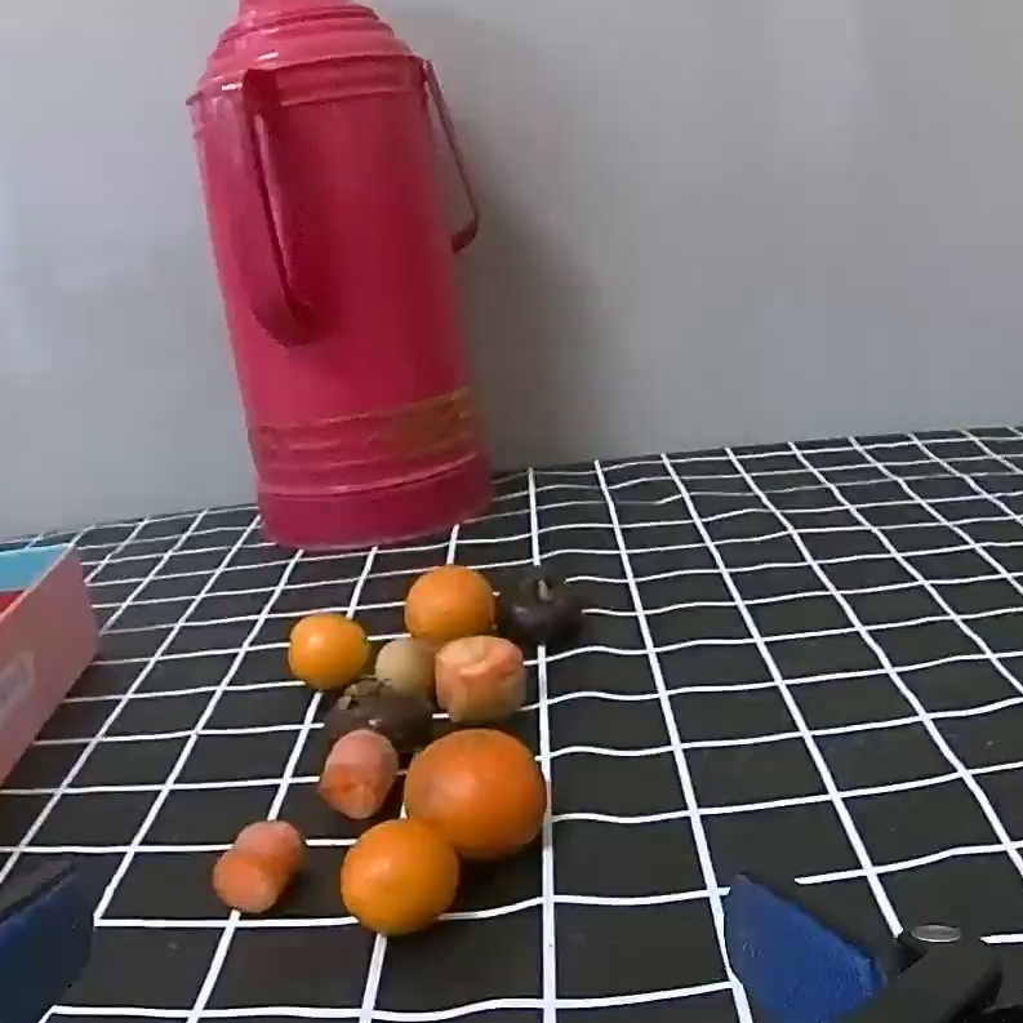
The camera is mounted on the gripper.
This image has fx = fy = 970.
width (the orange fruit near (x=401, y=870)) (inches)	1.3
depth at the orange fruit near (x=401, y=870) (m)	0.259
